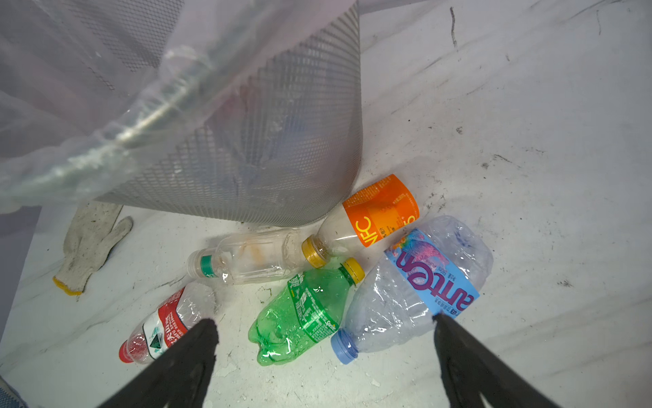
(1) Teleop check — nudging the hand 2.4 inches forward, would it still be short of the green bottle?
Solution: Yes
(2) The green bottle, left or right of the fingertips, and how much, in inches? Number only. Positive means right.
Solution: -0.9
